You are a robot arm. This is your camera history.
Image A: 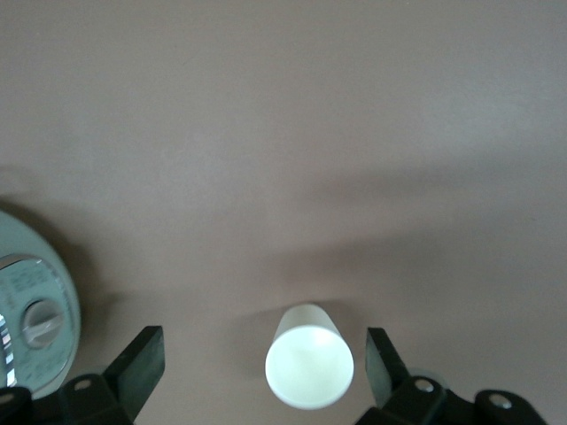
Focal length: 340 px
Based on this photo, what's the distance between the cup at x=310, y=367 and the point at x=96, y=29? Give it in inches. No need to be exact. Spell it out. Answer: fifteen inches
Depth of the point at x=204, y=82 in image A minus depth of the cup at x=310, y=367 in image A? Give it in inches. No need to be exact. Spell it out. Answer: two inches
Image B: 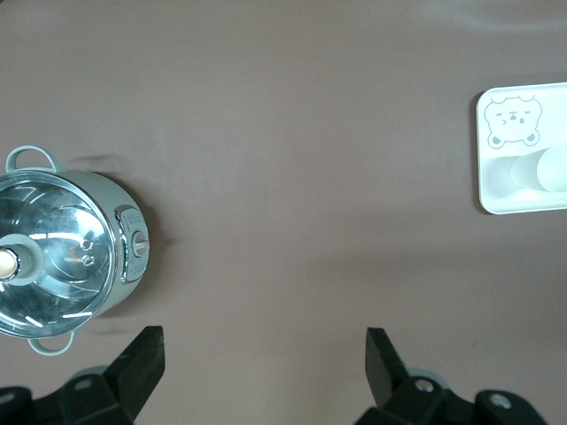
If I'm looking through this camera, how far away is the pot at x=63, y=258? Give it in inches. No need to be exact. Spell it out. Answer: twenty-one inches
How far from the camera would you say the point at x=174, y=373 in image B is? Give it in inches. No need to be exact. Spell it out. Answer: twenty-five inches
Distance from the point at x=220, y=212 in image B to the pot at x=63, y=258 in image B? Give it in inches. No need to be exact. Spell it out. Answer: ten inches
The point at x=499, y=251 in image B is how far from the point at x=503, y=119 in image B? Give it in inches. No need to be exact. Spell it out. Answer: nine inches
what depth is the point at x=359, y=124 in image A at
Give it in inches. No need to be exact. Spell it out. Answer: fourteen inches
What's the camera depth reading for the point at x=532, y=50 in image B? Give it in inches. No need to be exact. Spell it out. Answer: twenty-four inches
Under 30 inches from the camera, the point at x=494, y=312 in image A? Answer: yes
